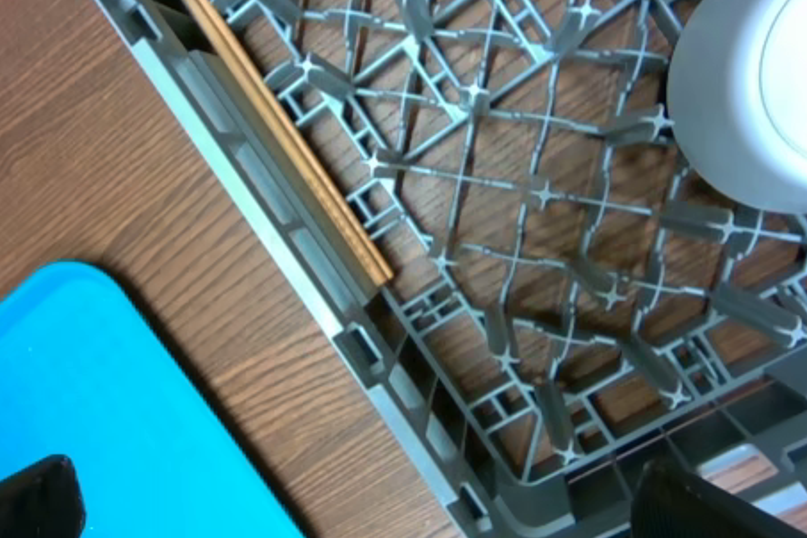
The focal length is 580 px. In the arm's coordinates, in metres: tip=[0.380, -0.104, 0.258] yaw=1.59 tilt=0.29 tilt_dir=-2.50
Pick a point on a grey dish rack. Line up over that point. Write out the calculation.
Grey dish rack: at (535, 505)
Spot straight below the gripper: (432, 253)
Error right in the picture ≈ 0.063 m
Error up in the picture ≈ -0.134 m
Picture right, in the arm's axes = (cos(yaw), sin(yaw)) = (cos(1.59), sin(1.59)) = (-0.019, 1.000)
Picture up, in the arm's axes = (-sin(yaw), cos(yaw)) = (-1.000, -0.019)
Move = error right × picture right + error up × picture up = 0.063 × (-0.019, 1.000) + (-0.134) × (-1.000, -0.019) = (0.133, 0.066) m
Target = tip + move = (0.380, -0.104) + (0.133, 0.066) = (0.513, -0.038) m
Distance to move = √(0.133² + 0.066²) = 0.148 m
Lined up to begin with (within 0.02 m)? 0.148 ≥ 0.02, so no
